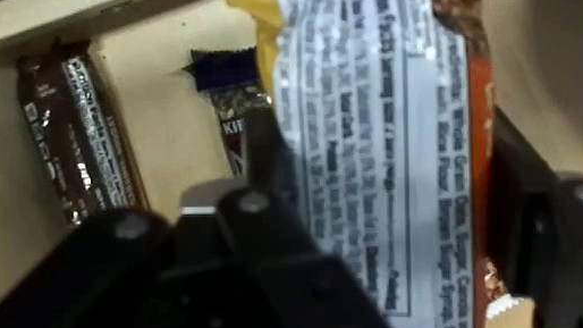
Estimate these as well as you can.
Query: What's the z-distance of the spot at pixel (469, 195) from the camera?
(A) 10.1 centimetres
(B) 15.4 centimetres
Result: B
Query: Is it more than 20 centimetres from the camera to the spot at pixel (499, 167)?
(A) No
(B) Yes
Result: A
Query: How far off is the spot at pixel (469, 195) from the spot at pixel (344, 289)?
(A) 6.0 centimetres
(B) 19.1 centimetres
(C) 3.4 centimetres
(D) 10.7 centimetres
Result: A
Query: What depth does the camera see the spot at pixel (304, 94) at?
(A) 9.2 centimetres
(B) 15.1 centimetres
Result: B
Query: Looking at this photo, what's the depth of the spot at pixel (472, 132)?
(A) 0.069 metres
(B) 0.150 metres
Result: B
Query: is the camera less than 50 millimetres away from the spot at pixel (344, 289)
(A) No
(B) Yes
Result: A
